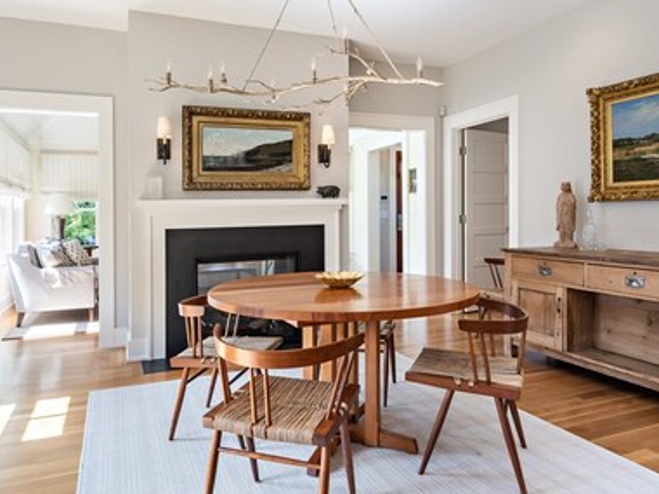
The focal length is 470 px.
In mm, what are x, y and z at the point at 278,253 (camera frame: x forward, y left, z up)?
(4252, 475, -49)

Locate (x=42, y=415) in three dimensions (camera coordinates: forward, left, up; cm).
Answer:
(275, 169, -98)

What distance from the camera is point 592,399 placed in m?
3.16

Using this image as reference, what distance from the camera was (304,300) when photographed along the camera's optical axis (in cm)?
210

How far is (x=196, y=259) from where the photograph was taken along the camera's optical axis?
3.95 meters

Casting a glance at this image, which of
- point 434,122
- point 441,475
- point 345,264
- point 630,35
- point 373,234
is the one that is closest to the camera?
point 441,475

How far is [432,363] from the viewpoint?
92.1 inches

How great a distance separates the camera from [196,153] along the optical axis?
3.93 meters

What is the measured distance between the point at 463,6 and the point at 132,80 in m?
2.79

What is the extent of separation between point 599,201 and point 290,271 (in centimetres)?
256

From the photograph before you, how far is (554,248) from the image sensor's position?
381 cm

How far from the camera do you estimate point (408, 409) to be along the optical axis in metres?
2.93

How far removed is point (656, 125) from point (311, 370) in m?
2.89

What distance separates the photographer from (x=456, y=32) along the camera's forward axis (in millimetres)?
4389

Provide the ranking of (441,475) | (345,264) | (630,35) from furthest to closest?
(345,264), (630,35), (441,475)

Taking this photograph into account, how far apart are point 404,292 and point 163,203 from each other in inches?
88.1

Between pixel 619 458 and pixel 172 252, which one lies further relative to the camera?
pixel 172 252

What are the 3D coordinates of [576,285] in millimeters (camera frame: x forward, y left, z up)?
(3393, -1657, -241)

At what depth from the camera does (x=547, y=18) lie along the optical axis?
413cm

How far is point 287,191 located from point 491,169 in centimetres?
265

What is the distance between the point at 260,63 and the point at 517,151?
2.54m

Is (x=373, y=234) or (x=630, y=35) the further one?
(x=373, y=234)

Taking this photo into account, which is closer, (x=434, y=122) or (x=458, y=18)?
(x=458, y=18)
